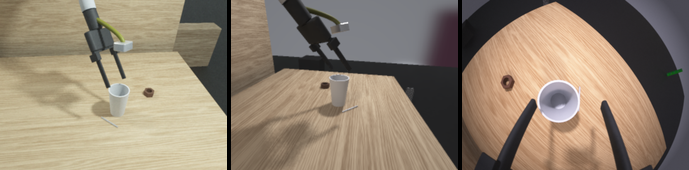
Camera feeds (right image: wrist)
**Camera-to-spot at pixel (550, 169) range? A rough figure will do.**
20 cm

**Can you see whether the nut at (505, 81) or the spot at pixel (632, 87) is farther from the camera?**
The spot at pixel (632, 87)

**Guess how far the spot at pixel (615, 77) is from the lens. A rough figure will do.**
30 cm

